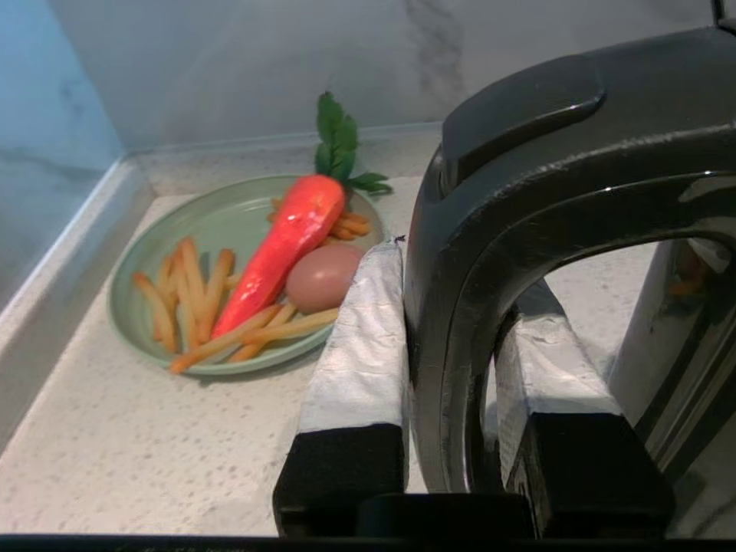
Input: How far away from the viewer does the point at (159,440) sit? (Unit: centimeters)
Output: Approximately 29.6 centimeters.
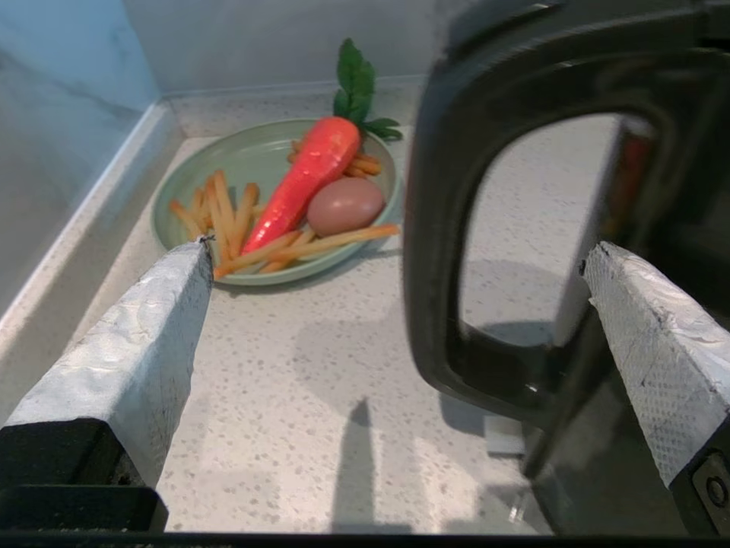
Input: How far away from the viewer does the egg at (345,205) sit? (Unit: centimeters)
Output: Approximately 35.6 centimeters.
